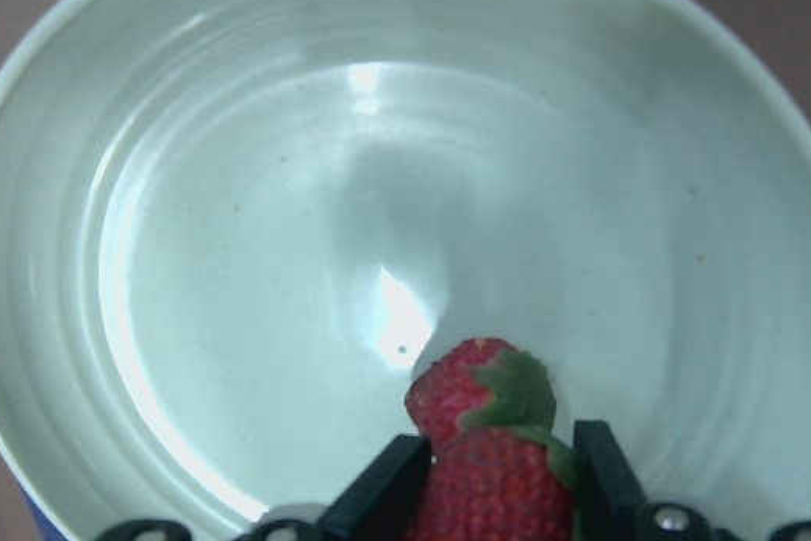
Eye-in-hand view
Aligning the TCP with the plate at [294, 157] requires a shift to the left.
Distance from the fingertips to the strawberry at [485, 383]: 1.9 cm.
Measured along the approach axis, the fingertips are short of the plate at [294, 157] by 1.1 cm.
To point straight at the plate at [294, 157], the robot's hand shifts in its camera picture up.
